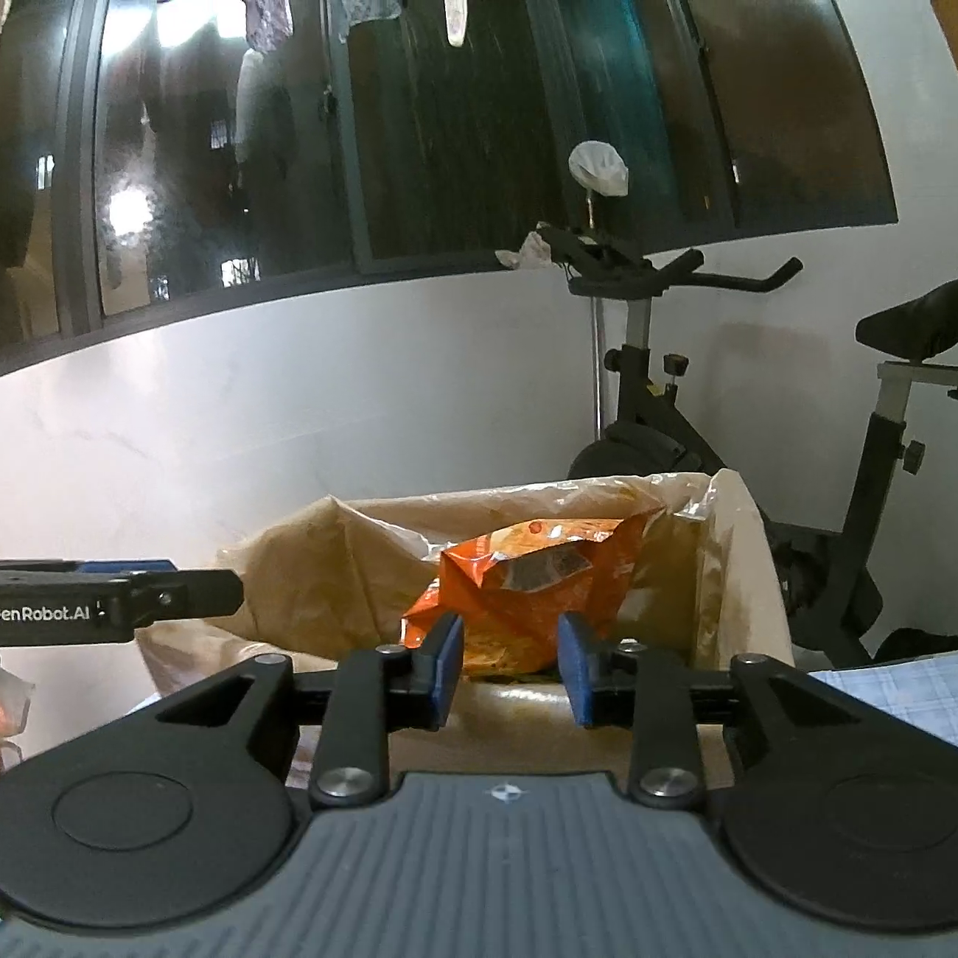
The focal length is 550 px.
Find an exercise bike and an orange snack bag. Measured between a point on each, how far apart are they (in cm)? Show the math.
Exercise bike: at (832, 597), depth ≈ 89.0 cm
Orange snack bag: at (512, 580), depth ≈ 24.2 cm
Gap across the image ≈ 62.8 cm
Depth gap = 89.0 - 24.2 = 64.8 cm
Total distance = √(gap across the image² + depth gap²) = √(62.8² + 64.8²) = 90.2 cm
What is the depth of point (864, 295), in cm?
89.7
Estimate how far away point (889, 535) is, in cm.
98.0
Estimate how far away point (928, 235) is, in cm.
73.6
